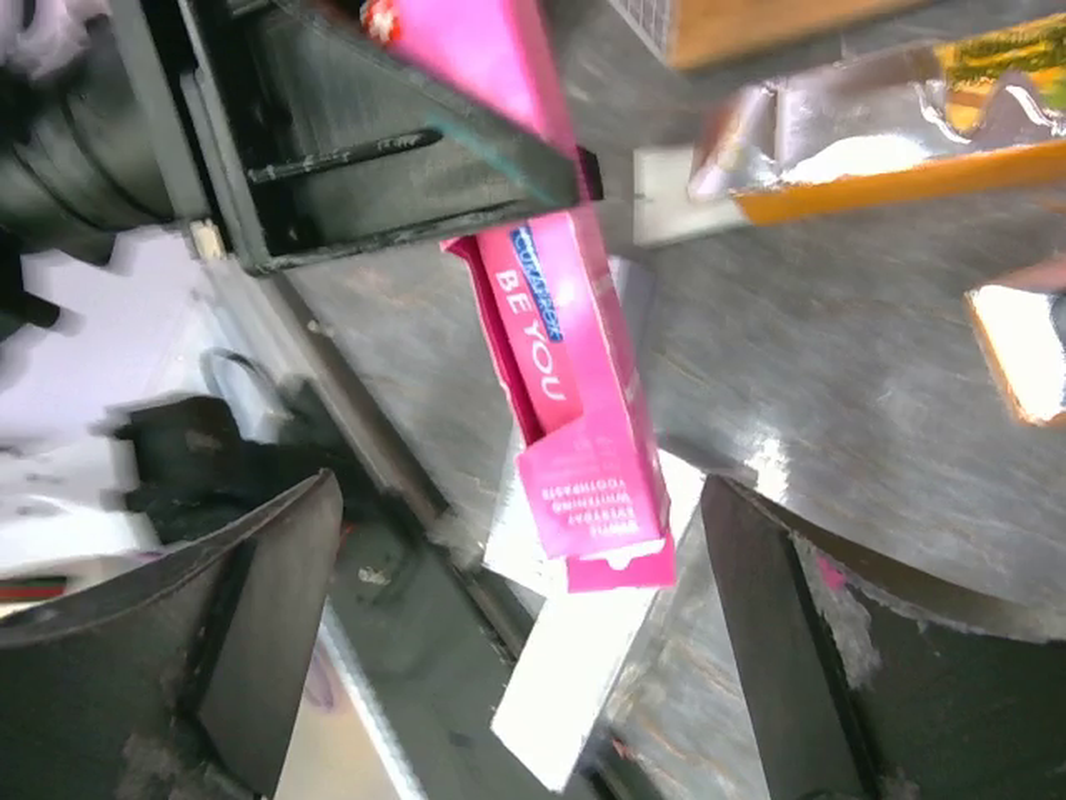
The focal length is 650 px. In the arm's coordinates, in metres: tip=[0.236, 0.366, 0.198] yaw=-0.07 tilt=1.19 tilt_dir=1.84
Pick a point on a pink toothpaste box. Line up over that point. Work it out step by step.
Pink toothpaste box: pixel (550, 307)
Going straight down, the gripper lands at: (616, 499)
Gap right in the picture ≈ -0.003 m
Gap up in the picture ≈ 0.050 m
Picture right, in the arm's axes = (cos(yaw), sin(yaw)) = (cos(-0.07), sin(-0.07)) = (0.998, -0.070)
Picture up, in the arm's axes = (-sin(yaw), cos(yaw)) = (0.070, 0.998)
Move = gap right × picture right + gap up × picture up = -0.003 × (0.998, -0.070) + 0.050 × (0.070, 0.998) = (0.001, 0.050) m
New position = tip + move = (0.236, 0.366) + (0.001, 0.050) = (0.237, 0.416) m
Length of the move = √(0.001² + 0.050²) = 0.050 m
Lined up before the move (within 0.02 m)? 0.050 ≥ 0.02, so no
